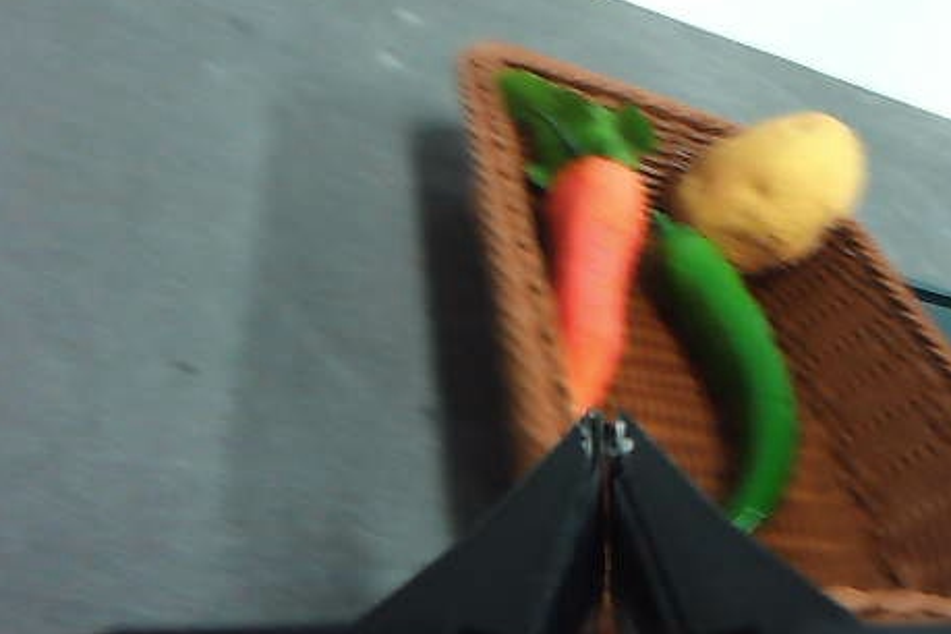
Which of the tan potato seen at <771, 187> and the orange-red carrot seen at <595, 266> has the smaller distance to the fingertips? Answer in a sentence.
When the tan potato seen at <771, 187> and the orange-red carrot seen at <595, 266> are compared by distance to the fingertips, the closer is the orange-red carrot.
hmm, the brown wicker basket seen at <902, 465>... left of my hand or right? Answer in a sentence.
To bring the tool in line with the brown wicker basket seen at <902, 465>, nudge it right.
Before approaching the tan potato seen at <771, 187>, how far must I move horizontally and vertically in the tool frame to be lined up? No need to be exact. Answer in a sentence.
The in-plane displacement from the gripper axis to the tan potato seen at <771, 187> amounts to 71 mm right and 42 mm down.
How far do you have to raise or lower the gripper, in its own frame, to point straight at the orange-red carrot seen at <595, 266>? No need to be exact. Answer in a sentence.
The gripper's vertical error to the orange-red carrot seen at <595, 266>, expressed in its own frame, is 54 mm down.
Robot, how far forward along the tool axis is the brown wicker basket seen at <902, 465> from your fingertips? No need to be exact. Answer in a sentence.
Moving straight along its axis, the tool tip reaches the level of the brown wicker basket seen at <902, 465> after 185 mm.
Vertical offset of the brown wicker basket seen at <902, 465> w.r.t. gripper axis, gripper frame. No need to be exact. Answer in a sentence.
According to the wrist camera, the brown wicker basket seen at <902, 465> sits relative to the claw's center line at 123 mm down.
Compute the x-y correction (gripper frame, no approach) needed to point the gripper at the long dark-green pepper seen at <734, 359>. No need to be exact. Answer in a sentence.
In the gripper's frame, pointing the fingers straight at the long dark-green pepper seen at <734, 359> calls for a shift of 48 mm right and 87 mm down.
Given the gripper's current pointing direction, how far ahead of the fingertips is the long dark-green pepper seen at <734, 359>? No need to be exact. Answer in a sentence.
Counting only the direction the gripper points, the long dark-green pepper seen at <734, 359> is ahead of the jaw tips by 199 mm.
